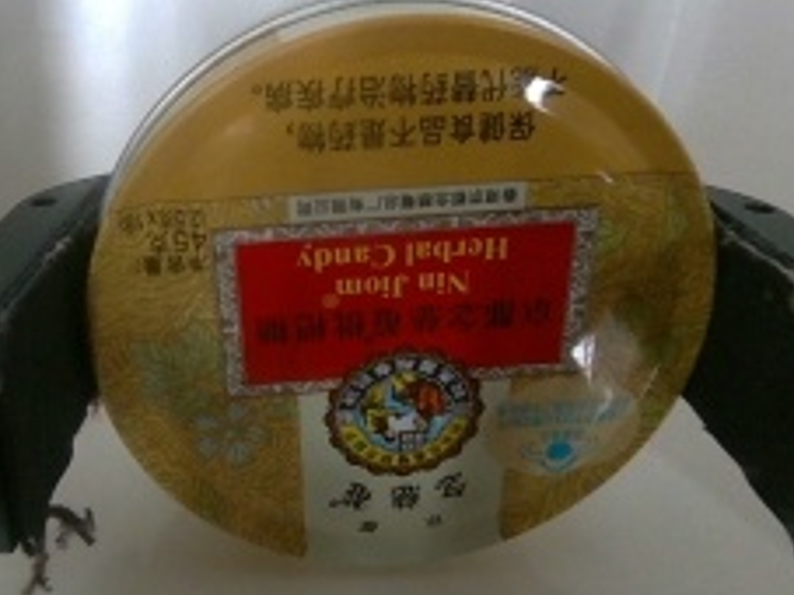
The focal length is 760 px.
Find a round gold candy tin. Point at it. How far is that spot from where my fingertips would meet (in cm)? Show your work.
Where the fingertips would meet: pixel (370, 236), depth: about 11.2 cm
Round gold candy tin: pixel (400, 274), depth: about 7.9 cm
Forward = object depth - fingertip depth = 7.9 - 11.2 = -3.3 cm
Right of the fingertips: about 0.0 cm
Down from the fingertips: about 0.2 cm
Straight-line distance = sqrt(forward^2 + right^2 + down^2) = sqrt((-3.3)^2 + 0.0^2 + 0.2^2) = 3.3 cm
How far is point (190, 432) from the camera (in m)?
0.085
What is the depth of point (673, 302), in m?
0.083
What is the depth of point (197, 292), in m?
0.079
